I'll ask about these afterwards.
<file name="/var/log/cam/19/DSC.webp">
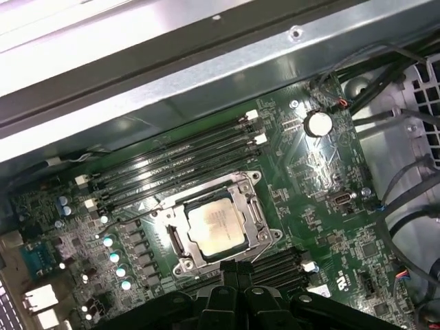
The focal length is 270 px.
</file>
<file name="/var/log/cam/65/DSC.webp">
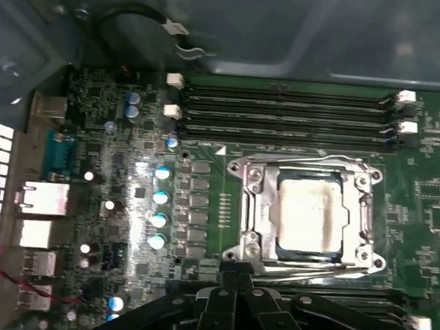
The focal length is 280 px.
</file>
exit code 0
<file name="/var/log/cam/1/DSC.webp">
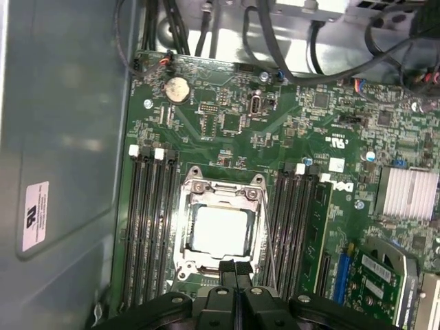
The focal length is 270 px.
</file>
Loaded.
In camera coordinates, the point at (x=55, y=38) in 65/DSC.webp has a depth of 12.6 centimetres.
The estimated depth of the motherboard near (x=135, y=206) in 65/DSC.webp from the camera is 17.6 centimetres.
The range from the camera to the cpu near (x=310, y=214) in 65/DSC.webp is 17.2 centimetres.
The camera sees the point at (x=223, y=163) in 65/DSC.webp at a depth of 18.3 centimetres.
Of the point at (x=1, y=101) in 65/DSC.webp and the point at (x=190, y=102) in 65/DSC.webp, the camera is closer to the point at (x=1, y=101) in 65/DSC.webp.
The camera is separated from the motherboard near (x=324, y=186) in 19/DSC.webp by 24.5 centimetres.
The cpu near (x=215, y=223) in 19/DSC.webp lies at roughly 23.7 centimetres from the camera.
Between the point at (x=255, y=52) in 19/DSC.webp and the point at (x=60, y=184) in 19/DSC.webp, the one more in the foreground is the point at (x=255, y=52) in 19/DSC.webp.
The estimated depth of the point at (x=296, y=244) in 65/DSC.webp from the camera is 16.9 centimetres.
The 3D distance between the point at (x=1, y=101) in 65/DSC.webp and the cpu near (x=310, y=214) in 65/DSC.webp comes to 17.5 centimetres.
